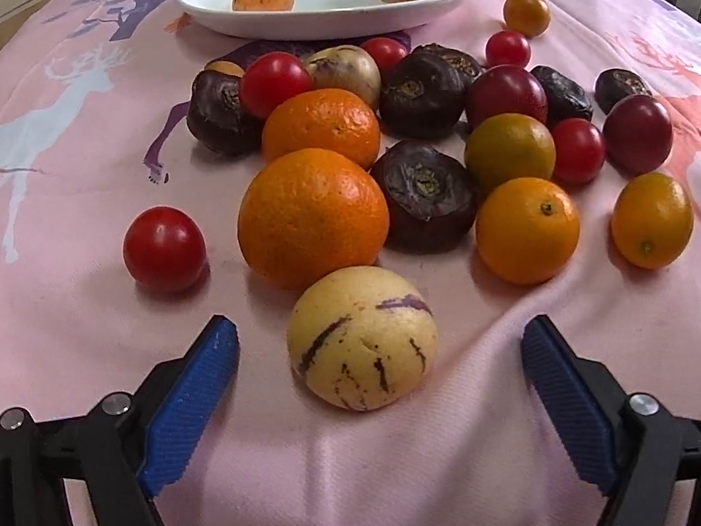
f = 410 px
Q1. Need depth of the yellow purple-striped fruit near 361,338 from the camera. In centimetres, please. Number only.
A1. 9.3

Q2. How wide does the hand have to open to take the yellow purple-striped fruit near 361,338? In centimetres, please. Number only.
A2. 3.9

